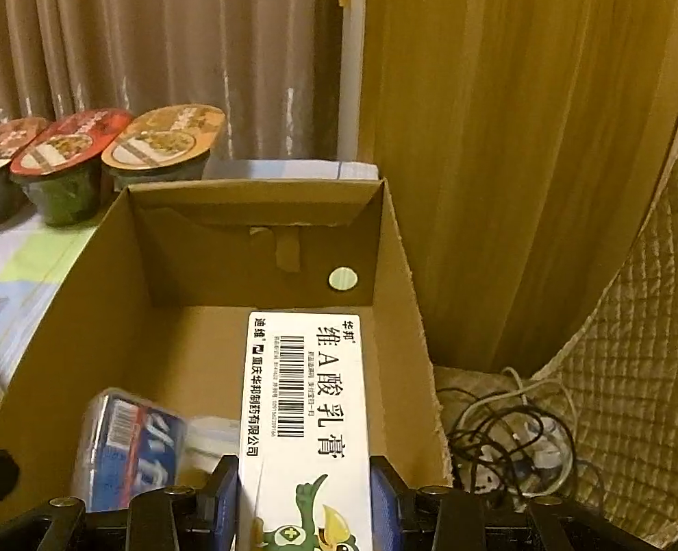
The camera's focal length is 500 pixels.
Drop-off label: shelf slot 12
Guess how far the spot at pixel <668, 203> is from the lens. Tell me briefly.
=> Roughly 0.611m.
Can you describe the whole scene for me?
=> A gripper holds a white carton over an open cardboard box that already has a blue package inside. Sealed tubs with colourful lids sit on a surface to the left, in front of a curtain. To the right are a wooden panel, a tangle of cables and some quilted fabric.
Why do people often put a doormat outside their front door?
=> It lets people wipe dirt and moisture off their shoes before coming inside.
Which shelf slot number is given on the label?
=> Slot 12
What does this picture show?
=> A gripper is holding a white medicine carton with Chinese writing above an open cardboard box.
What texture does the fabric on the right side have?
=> It has a quilted, stitched texture.
